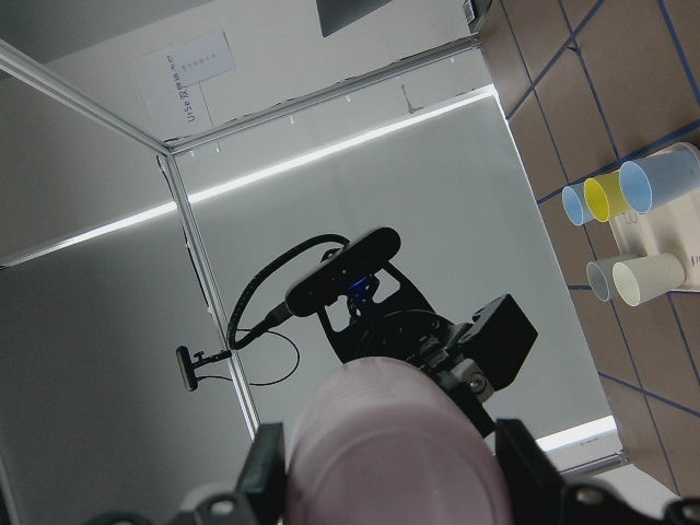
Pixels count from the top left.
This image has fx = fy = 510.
(1) Tell me the depth offset from point (586, 163) to point (48, 259). I need it in metres. Format: JSON
Solution: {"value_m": 1.63}
(2) Tell me the depth offset from point (346, 464) to point (229, 124). I need it in metres. Format: JSON
Solution: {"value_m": 1.34}
(3) Tell me the depth offset from point (317, 107) to point (124, 323). I need it in metres. Format: JSON
Solution: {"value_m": 1.08}
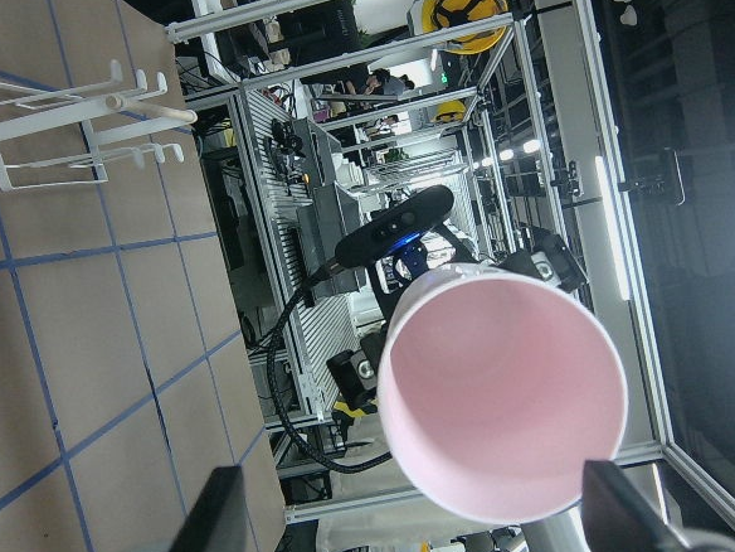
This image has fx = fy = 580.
(4) Tell me the depth offset from point (521, 414) to point (170, 62). I need it in metres. Format: JSON
Solution: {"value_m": 1.03}
(5) Tell me the depth offset from point (561, 424) to point (366, 253). I need it in metres. Format: JSON
Solution: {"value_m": 0.13}
(6) Tell me the depth offset from point (191, 257) to point (638, 463). I need it in metres. Format: JSON
Solution: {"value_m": 0.30}
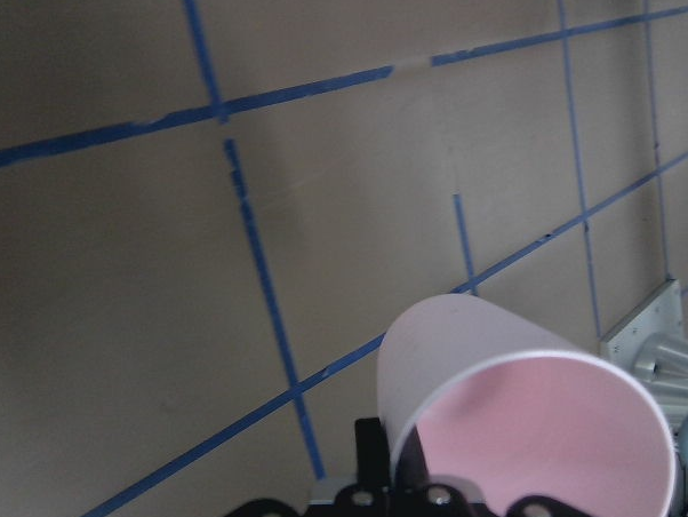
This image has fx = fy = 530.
(7) Tell me the depth offset from point (417, 405) to point (559, 231). I need it in metres. Format: JSON
Solution: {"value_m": 0.57}
(8) Tell me the depth offset from point (47, 321) to point (490, 288). I need it in metres. Format: JSON
Solution: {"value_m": 0.28}
(9) Tell me the depth offset from point (410, 229) to point (580, 271). I need it in metres. Format: JSON
Solution: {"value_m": 0.20}
